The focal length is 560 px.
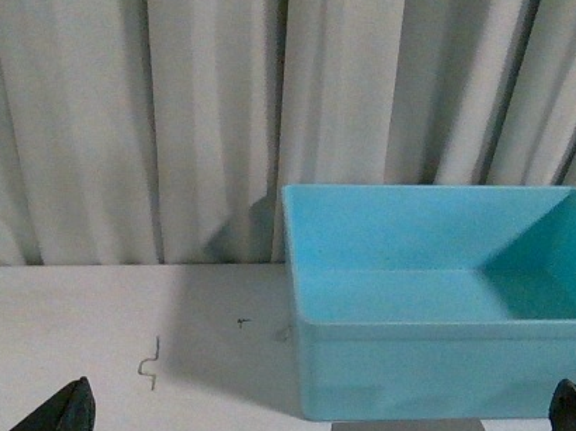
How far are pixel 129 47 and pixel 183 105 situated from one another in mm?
69

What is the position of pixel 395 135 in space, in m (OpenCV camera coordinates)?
(0.108, -0.080, 0.584)

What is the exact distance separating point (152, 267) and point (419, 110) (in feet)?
1.08

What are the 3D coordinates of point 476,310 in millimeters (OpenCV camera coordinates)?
(190, 96, 566)

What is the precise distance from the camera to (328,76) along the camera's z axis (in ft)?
1.72

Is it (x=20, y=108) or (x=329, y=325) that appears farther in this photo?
(x=20, y=108)

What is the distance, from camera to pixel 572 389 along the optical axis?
96 mm

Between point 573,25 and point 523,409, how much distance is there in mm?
343

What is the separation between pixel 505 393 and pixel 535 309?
182 mm

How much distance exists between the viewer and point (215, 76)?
1.716 ft

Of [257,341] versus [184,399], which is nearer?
[184,399]

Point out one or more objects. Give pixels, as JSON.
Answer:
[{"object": "blue box", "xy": [485, 346]}]

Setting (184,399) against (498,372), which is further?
(184,399)

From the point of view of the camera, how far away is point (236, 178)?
58.0 cm

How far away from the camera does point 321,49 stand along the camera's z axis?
51.2 cm

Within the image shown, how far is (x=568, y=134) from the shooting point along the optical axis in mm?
588

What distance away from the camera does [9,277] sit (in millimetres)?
592

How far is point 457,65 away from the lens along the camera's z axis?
553mm
